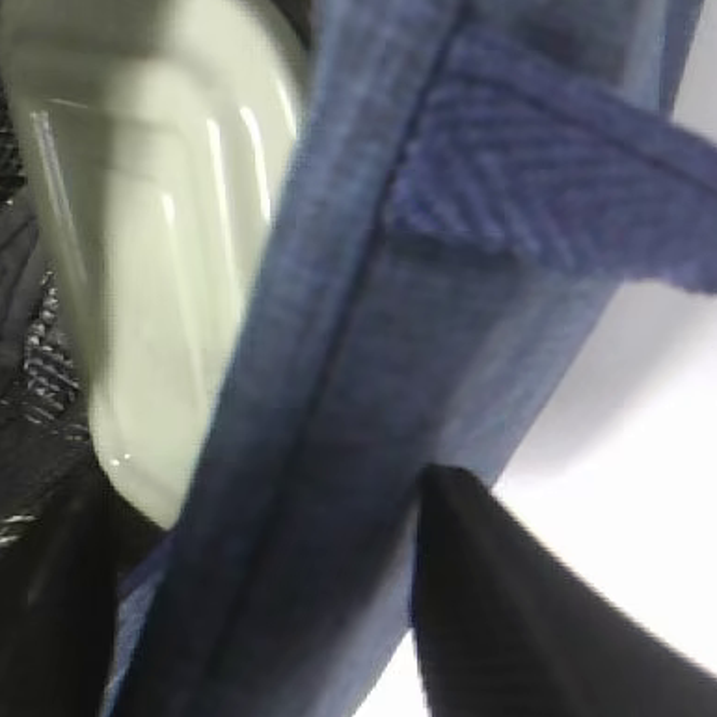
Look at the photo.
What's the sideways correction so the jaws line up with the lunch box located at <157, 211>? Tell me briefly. 2 cm left, approximately.
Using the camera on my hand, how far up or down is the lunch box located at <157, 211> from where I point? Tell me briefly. Should be 3 cm up.
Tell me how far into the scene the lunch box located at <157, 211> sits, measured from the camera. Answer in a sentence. That's 17 cm.
